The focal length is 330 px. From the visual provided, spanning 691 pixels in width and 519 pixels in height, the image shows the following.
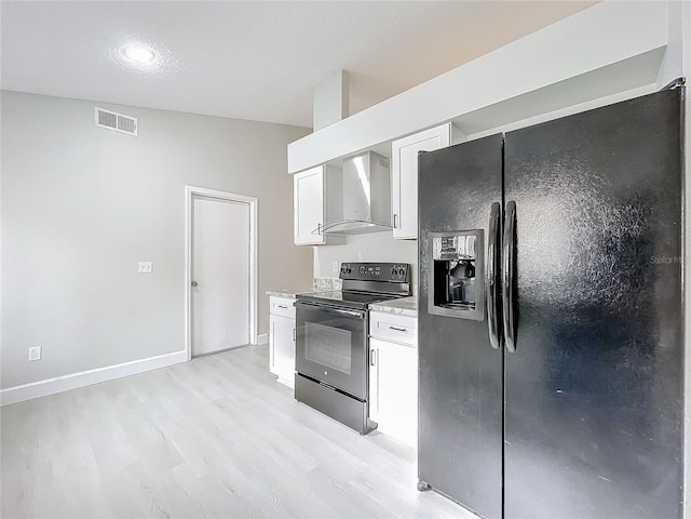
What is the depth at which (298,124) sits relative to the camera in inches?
178

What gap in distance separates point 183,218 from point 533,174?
11.9 feet

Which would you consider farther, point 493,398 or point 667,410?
point 493,398

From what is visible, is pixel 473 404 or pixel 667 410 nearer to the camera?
pixel 667 410

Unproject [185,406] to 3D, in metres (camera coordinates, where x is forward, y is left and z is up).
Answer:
(2.70, 1.33, -1.21)

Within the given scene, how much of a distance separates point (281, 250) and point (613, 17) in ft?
13.3

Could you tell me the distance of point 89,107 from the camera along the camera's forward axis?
124 inches

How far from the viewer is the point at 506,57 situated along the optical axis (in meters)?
1.81

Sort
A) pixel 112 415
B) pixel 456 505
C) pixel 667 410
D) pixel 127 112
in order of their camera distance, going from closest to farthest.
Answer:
pixel 667 410 < pixel 456 505 < pixel 112 415 < pixel 127 112

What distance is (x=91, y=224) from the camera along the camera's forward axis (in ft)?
10.4

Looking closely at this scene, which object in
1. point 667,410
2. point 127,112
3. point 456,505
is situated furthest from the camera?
point 127,112

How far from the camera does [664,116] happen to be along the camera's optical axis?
1.07m

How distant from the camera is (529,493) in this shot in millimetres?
1318

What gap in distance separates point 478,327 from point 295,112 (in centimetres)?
347

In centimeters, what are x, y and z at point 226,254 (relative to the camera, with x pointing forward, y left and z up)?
(430, 157, 6)

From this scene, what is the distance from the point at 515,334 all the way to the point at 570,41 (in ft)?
4.79

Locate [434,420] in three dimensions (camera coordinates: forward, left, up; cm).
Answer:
(163, -45, -80)

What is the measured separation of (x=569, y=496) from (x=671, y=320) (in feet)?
2.45

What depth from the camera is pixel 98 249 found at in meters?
3.23

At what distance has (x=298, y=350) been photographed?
8.99 ft

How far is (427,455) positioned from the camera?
167cm

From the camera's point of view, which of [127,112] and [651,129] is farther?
[127,112]

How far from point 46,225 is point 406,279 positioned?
3.23 meters
